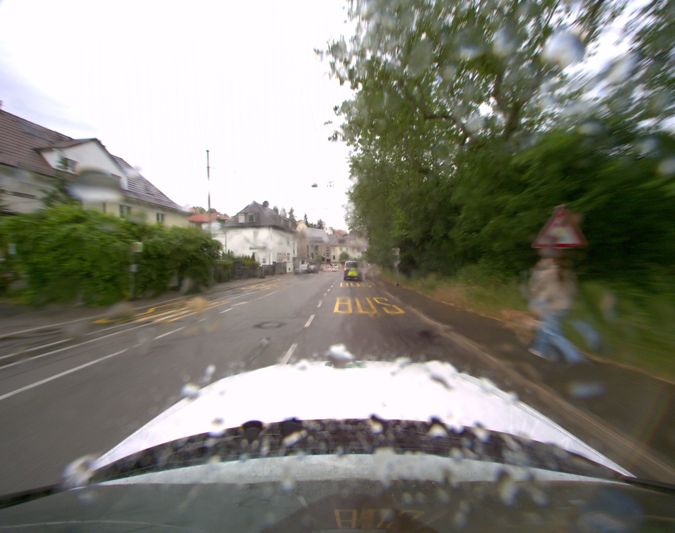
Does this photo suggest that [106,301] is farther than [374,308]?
Yes

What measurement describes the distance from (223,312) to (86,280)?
19.7 feet

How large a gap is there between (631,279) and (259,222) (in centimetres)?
3851

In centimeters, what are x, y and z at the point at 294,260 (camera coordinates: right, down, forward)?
(-930, -79, 4956)

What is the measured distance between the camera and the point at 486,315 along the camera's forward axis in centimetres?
676

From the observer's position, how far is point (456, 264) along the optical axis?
13515mm

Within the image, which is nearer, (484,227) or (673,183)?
(673,183)

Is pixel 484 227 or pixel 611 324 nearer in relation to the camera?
pixel 611 324

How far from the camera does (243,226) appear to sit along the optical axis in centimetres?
3910

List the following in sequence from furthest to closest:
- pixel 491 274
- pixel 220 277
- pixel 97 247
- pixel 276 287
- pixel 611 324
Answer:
pixel 220 277
pixel 276 287
pixel 97 247
pixel 491 274
pixel 611 324

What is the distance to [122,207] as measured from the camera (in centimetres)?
2148

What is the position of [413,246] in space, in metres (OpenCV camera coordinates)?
(4.99, -1.28, 17.76)

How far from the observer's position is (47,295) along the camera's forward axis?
31.6 ft

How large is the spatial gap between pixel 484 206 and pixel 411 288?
23.8 feet

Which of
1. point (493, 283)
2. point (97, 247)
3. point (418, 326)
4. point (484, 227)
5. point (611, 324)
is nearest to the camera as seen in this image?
point (611, 324)

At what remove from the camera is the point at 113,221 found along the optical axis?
1065cm

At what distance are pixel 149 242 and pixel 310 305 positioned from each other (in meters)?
8.34

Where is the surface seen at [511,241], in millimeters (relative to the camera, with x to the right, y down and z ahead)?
(4800, -672, 7166)

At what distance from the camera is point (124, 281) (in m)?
10.4

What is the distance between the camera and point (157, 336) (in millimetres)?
5753

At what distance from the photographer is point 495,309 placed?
565cm

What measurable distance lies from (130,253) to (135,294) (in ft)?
6.41

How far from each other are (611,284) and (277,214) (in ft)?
133
